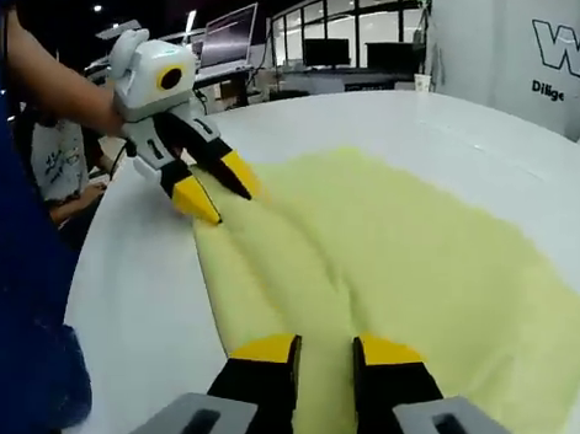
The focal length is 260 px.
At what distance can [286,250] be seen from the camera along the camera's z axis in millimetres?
180

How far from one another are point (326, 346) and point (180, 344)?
83mm

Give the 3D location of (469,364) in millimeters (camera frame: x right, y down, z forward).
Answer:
(88, 76, 92)

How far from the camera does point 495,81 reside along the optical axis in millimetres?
1605

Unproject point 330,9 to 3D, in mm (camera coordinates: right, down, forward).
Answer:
(617, -3822, 3590)

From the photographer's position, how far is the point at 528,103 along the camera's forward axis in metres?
1.46

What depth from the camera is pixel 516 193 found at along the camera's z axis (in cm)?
21.7

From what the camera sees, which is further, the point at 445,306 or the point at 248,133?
the point at 248,133

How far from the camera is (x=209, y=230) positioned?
209 millimetres

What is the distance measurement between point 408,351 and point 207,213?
18.0cm

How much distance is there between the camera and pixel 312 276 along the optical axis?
0.16m

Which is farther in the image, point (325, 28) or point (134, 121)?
point (325, 28)

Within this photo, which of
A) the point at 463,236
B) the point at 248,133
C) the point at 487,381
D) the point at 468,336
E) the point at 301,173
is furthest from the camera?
the point at 248,133

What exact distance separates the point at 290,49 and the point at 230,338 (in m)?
6.09

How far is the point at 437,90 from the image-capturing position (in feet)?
6.86

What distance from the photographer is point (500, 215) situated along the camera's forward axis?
7.33 inches

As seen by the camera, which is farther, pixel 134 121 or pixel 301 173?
pixel 301 173

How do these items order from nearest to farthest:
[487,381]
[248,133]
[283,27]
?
[487,381]
[248,133]
[283,27]

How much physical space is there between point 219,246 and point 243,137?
0.31 m

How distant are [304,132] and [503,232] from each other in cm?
35.7

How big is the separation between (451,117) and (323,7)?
4870 mm

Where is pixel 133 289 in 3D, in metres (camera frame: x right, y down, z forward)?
(-0.119, 0.054, 0.165)

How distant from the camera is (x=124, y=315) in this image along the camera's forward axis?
14.4 centimetres
